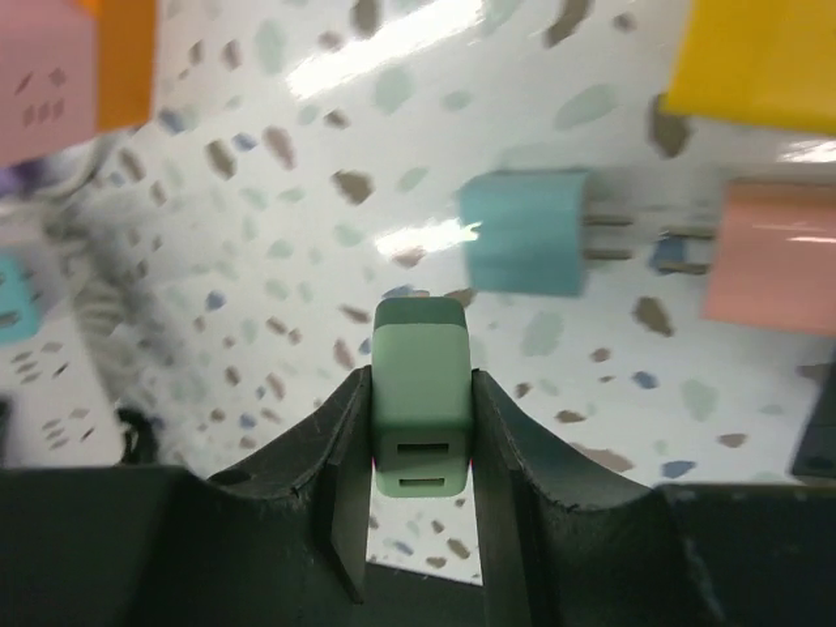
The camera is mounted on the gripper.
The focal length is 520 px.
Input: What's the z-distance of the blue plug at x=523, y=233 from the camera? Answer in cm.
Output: The depth is 17.5 centimetres.
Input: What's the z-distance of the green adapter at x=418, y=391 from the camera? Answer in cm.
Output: The depth is 12.3 centimetres.
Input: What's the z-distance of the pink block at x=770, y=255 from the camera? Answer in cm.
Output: The depth is 14.4 centimetres.
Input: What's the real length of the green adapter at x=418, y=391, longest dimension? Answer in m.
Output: Maybe 0.052 metres.
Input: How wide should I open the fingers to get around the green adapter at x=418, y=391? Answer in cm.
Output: roughly 2.4 centimetres
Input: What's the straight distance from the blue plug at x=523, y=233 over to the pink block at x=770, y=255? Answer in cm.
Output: Somewhere around 7.2 centimetres.
